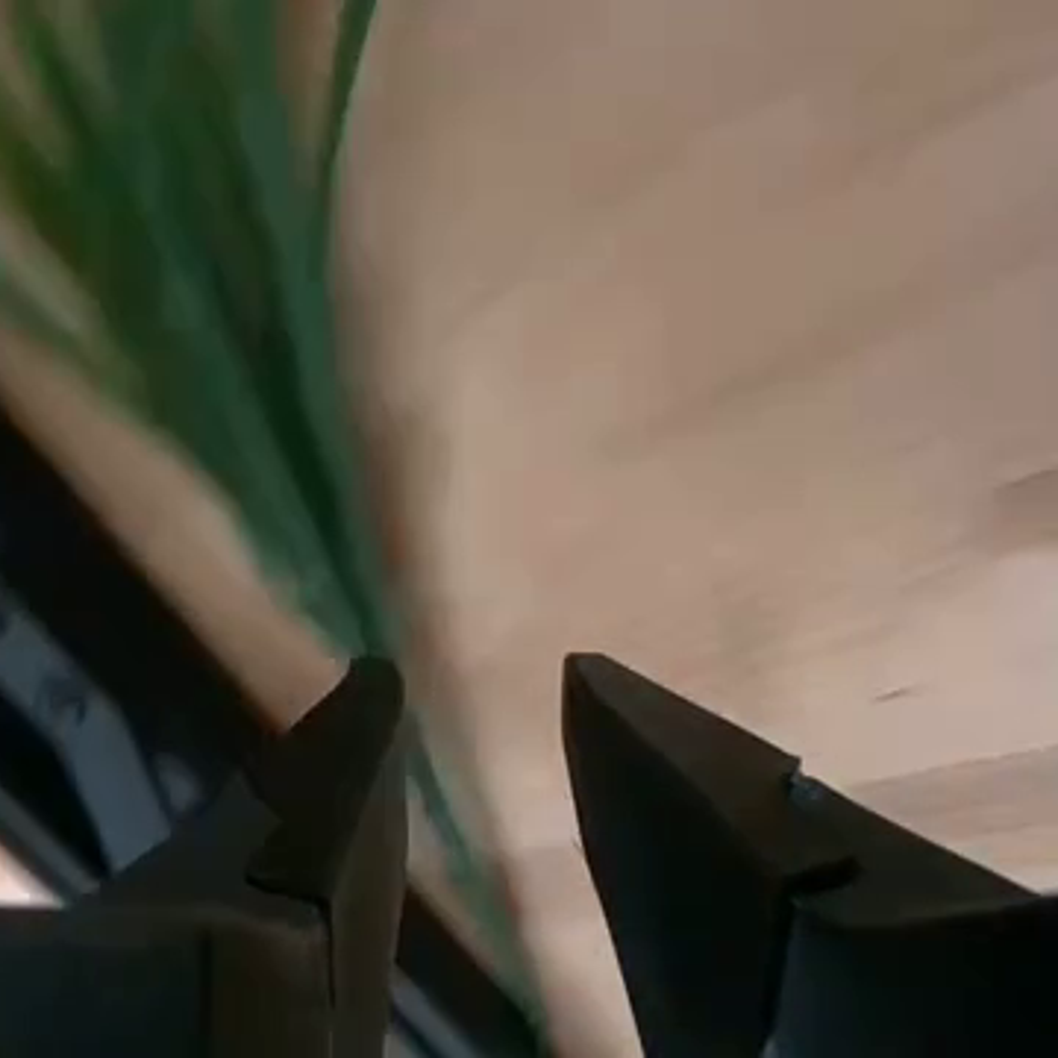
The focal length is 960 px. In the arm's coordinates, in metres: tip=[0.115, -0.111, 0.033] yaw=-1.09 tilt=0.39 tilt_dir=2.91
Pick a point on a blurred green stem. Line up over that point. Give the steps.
Blurred green stem: at (454, 853)
Going straight down, the gripper lands at: (540, 468)
Gap right in the picture ≈ -0.010 m
Gap up in the picture ≈ -0.103 m
Picture right, in the arm's axes = (cos(yaw), sin(yaw)) = (cos(-1.09), sin(-1.09)) = (0.462, -0.887)
Picture up, in the arm's axes = (-sin(yaw), cos(yaw)) = (0.887, 0.462)
Move = gap right × picture right + gap up × picture up = -0.010 × (0.462, -0.887) + (-0.103) × (0.887, 0.462) = (-0.096, -0.039) m
Target = tip + move = (0.115, -0.111) + (-0.096, -0.039) = (0.019, -0.150) m
Length of the move = √((-0.096)² + (-0.039)²) = 0.104 m
Lined up already (within 0.02 m)? 0.104 ≥ 0.02, so no
